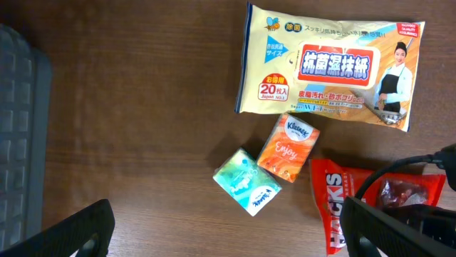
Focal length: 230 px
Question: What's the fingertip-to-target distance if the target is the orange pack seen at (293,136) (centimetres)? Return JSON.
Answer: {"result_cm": 21.3}

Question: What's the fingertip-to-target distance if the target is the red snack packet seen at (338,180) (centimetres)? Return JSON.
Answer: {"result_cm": 21.7}

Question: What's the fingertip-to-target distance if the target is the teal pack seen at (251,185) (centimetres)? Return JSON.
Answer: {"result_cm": 20.4}

